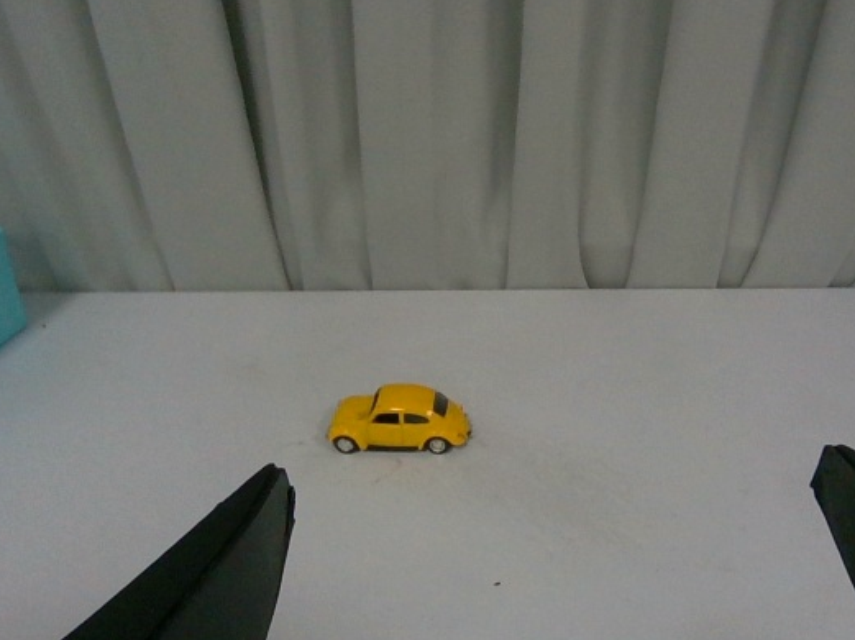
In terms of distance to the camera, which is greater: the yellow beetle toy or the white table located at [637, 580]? The yellow beetle toy
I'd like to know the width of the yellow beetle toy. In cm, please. 4.6 cm
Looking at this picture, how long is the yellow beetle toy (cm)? 9.8 cm
